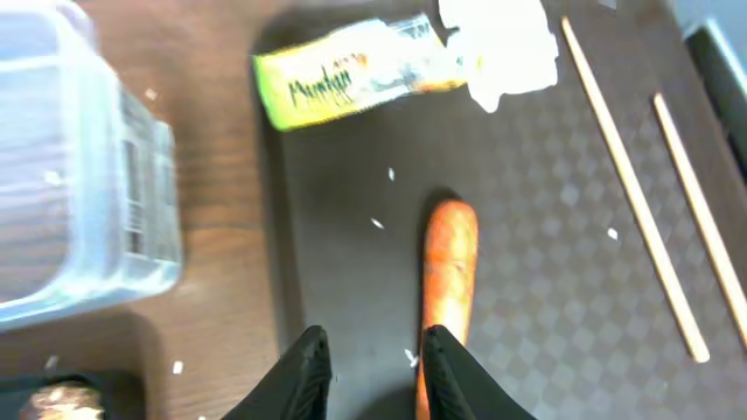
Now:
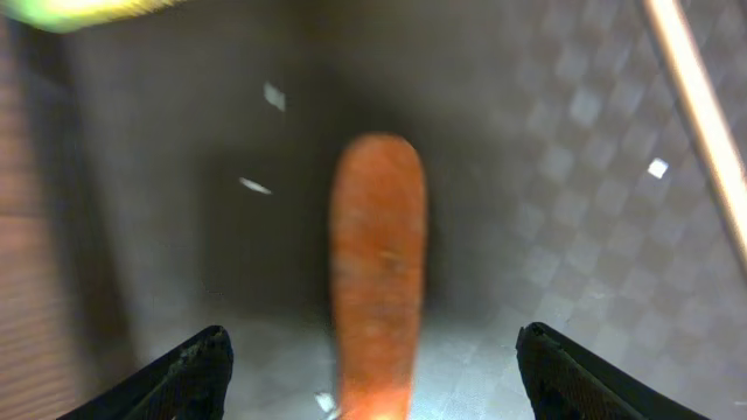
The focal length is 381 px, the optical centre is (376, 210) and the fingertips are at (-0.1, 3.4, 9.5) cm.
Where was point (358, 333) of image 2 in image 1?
[437, 307]
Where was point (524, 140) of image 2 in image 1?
[532, 211]
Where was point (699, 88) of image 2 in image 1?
[637, 188]
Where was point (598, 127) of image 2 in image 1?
[577, 206]
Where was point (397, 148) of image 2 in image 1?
[462, 209]
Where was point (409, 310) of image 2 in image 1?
[467, 296]
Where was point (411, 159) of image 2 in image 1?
[471, 215]
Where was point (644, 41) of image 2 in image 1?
[606, 159]
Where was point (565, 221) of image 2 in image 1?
[556, 259]
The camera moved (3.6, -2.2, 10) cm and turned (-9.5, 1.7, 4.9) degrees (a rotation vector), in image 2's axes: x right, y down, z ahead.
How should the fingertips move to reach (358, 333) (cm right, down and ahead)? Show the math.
In image 1: (437, 307)
Lens distortion: small
With the camera's turn undone = (437, 307) rotated by (9.5, -1.7, -4.9) degrees = (429, 237)
Shift in y = 237 - 333 = -96 px
Pixels from centre = 237 - 210 = 27 px
Depth = (focal length · move down - pixels from centre · move ahead) / shift = (381 · (-2.2) - 27 · 10) / (-96) = (-838.2 - 270) / (-96) = -1108.2 / (-96) = 11.5 cm
Right of the camera = (x - centre x) · depth / focal length = (358 - 376) · 11.5 / 381 = -0.5 cm
Down from the camera = (y - centre y) · depth / focal length = (333 - 210) · 11.5 / 381 = 3.7 cm
Offset = (right, down, depth) - fingertips = (-0.5, 3.7, 11.5) - (-0.1, 3.4, 9.5) = (-0.4, 0.3, 2.0) cm
Between the fingers? no
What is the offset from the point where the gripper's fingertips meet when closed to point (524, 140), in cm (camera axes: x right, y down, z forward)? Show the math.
In image 1: (532, 211)
Lens distortion: small
With the camera's turn undone = (532, 211) rotated by (9.5, -1.7, -4.9) degrees = (518, 135)
Shift in x = 518 - 524 = -6 px, too small to triangulate
Estimated depth ≈ 14.4 cm
Right of the camera = (x - centre x) · depth / focal length = (524 - 376) · 14.4 / 381 = 5.6 cm
Down from the camera = (y - centre y) · depth / focal length = (140 - 210) · 14.4 / 381 = -2.6 cm
Offset = (right, down, depth) - fingertips = (5.6, -2.6, 14.4) - (-0.1, 3.4, 9.5) = (5.7, -6.0, 4.9) cm
Between the fingers? no
